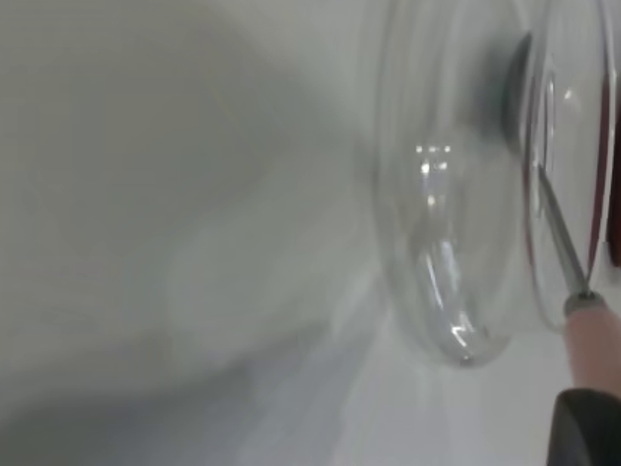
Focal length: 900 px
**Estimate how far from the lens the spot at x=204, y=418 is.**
approximately 12.1 cm

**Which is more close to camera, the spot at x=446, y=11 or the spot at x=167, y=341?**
the spot at x=167, y=341

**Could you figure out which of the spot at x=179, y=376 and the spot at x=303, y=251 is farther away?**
the spot at x=303, y=251

